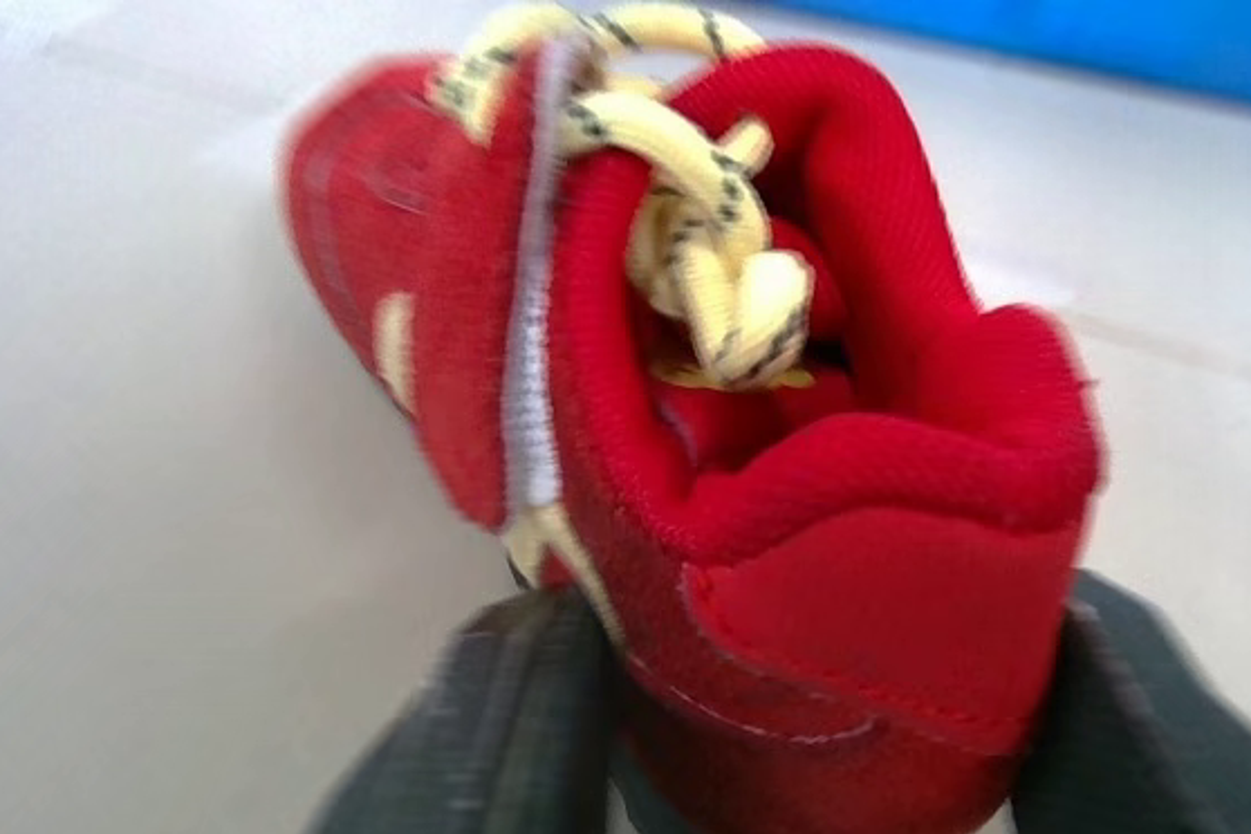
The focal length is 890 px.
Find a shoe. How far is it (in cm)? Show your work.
Position in the image: (675, 326)
Opposite edges: (511, 556), (956, 257)
Span in pixels = √((956 − 511)² + (556 − 257)²) = 536 px
Physical span ≈ 5.0 cm
Depth = focal length × physical span ÷ span in pixels = 890 × 5.0 ÷ 536 = 8.3 cm
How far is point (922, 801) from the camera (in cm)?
7.8
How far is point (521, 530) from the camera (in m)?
0.083
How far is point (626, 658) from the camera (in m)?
0.080
